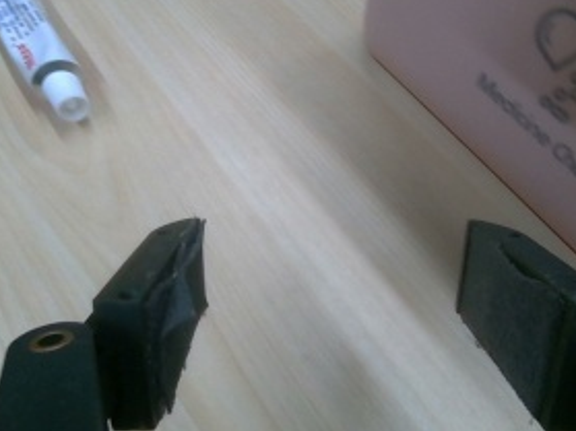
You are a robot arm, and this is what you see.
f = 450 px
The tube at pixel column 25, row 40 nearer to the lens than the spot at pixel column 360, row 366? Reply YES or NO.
NO

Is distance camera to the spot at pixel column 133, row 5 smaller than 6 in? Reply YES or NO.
NO

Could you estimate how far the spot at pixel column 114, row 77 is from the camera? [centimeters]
20.6 cm, roughly.

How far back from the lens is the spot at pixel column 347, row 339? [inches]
That's 6.1 in.

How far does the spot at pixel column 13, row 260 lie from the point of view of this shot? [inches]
6.4 in.

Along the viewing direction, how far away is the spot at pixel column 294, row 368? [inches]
I'd say 5.9 in.

